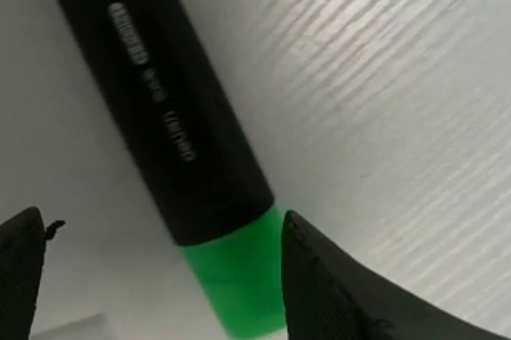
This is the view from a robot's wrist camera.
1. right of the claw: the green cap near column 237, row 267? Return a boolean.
True
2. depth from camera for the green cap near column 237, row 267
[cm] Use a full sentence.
The camera is separated from the green cap near column 237, row 267 by 14.9 cm.
